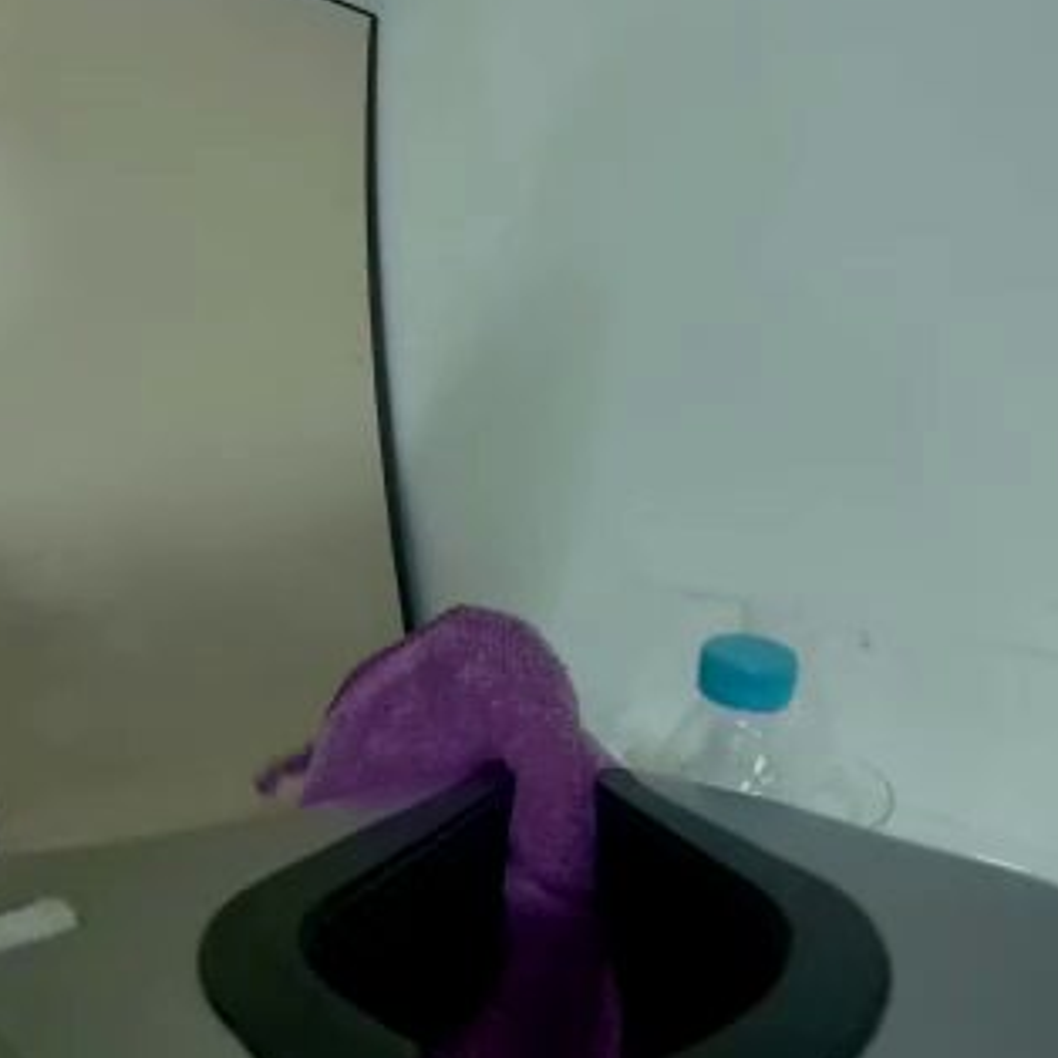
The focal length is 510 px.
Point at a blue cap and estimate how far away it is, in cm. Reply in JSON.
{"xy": [749, 675], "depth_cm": 14.7}
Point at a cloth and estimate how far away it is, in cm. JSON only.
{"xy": [473, 692], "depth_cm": 11.0}
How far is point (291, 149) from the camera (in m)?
0.53
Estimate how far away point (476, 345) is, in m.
0.51
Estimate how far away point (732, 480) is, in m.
0.35
